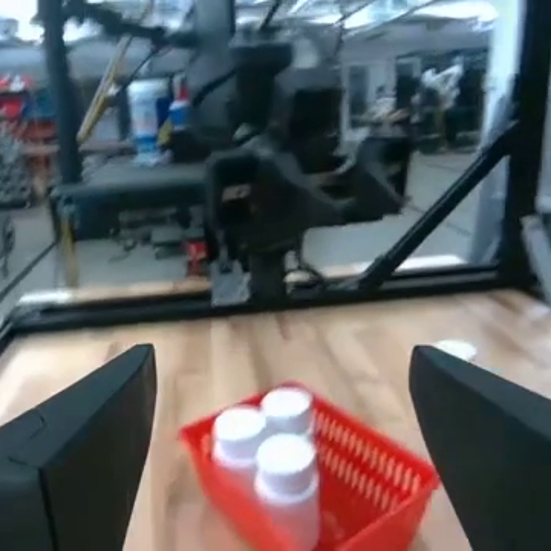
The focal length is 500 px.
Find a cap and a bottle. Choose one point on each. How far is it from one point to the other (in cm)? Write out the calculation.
Cap: at (288, 452), depth ≈ 31.0 cm
Bottle: at (285, 484), depth ≈ 29.5 cm
Difference across the image ≈ 1.5 cm
Depth difference = 31.0 - 29.5 = 1.5 cm
Total distance = √(difference across the image² + depth difference²) = √(1.5² + 1.5²) = 2.1 cm
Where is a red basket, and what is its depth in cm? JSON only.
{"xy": [380, 482], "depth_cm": 34.2}
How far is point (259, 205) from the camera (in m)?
0.392
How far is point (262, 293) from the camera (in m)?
0.701
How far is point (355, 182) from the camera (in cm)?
41.0
